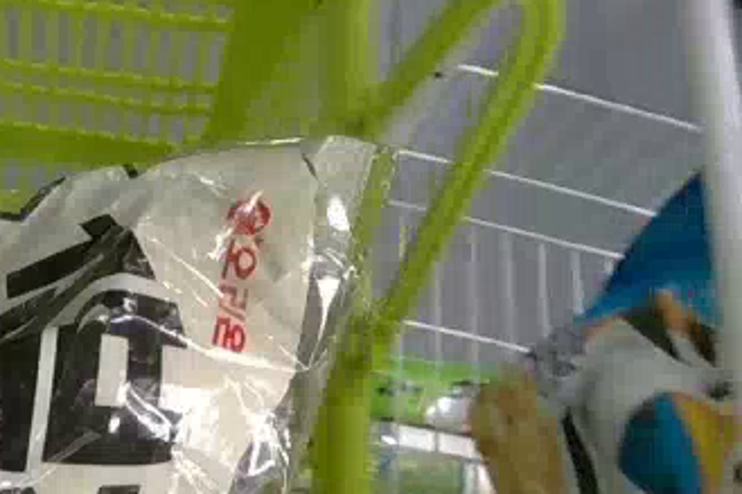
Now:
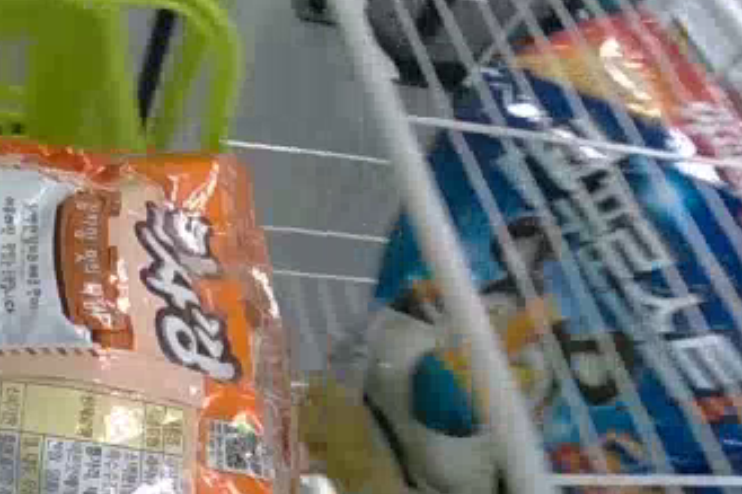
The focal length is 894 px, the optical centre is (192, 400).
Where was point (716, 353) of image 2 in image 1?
out of view
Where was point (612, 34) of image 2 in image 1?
out of view
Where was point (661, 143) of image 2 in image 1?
out of view
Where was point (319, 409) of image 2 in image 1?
[499, 412]
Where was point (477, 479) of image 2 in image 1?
out of view
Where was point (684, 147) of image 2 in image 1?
out of view
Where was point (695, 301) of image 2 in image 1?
out of view
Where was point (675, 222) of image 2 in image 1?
out of view
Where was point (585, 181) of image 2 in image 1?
out of view
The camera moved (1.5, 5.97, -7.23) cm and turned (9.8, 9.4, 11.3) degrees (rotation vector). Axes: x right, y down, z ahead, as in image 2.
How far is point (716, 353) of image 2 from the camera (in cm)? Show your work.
Match in image 1: out of view, so can't triangulate
Depth by eye ≈ 39.1 cm
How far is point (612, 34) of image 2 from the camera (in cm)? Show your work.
Match in image 1: out of view, so can't triangulate
Depth by eye ≈ 46.4 cm
